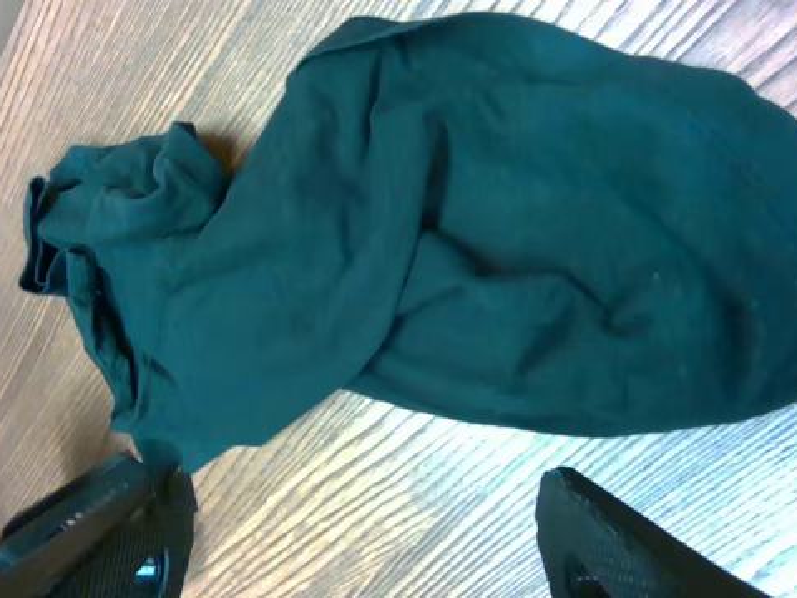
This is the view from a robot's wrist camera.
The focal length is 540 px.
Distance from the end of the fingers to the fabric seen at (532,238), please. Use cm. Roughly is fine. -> about 19 centimeters
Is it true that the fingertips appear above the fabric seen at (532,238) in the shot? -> no
